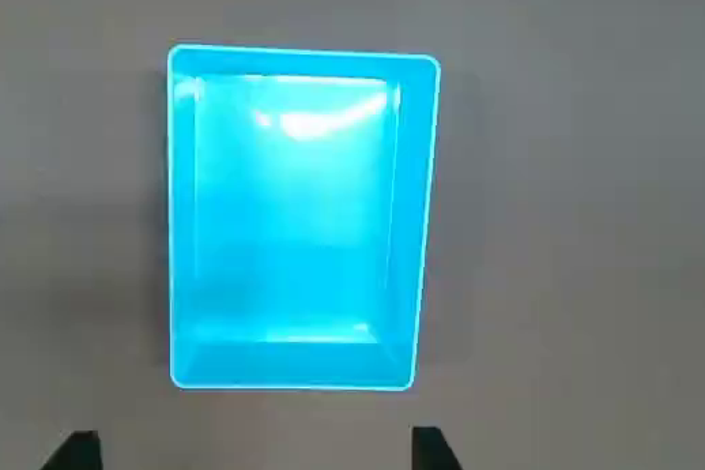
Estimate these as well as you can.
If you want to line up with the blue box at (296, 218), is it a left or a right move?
right
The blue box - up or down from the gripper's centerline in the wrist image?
up
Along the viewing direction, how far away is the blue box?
22.9 inches
